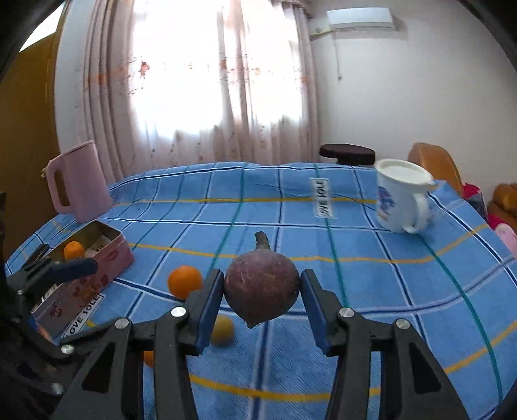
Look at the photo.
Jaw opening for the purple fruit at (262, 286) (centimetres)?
Approximately 4.4cm
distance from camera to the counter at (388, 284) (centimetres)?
Approximately 18.1cm
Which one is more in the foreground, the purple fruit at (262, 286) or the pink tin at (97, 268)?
The purple fruit
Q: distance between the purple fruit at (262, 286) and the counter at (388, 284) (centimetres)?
Approximately 16.6cm
